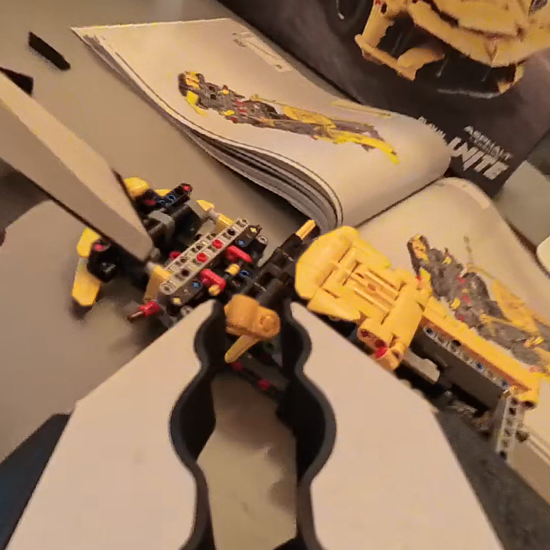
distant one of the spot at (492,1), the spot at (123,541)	spot at (492,1)
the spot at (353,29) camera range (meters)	0.55
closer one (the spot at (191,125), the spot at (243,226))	spot at (243,226)
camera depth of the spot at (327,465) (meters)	0.08
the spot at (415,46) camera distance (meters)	0.53
